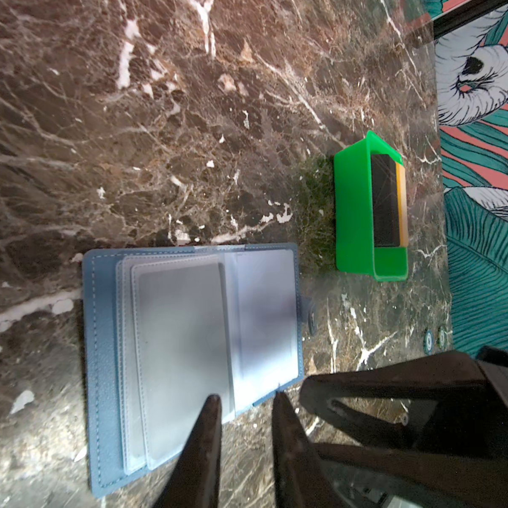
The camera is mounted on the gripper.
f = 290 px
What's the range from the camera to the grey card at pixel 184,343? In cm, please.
It's roughly 15.7 cm from the lens.

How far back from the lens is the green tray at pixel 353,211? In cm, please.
It's 27.1 cm away.

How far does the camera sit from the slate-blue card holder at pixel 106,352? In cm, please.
Estimated at 13.1 cm.

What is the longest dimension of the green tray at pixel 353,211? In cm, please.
That's around 12.6 cm.

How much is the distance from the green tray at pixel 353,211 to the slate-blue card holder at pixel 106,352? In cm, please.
Close to 23.1 cm.

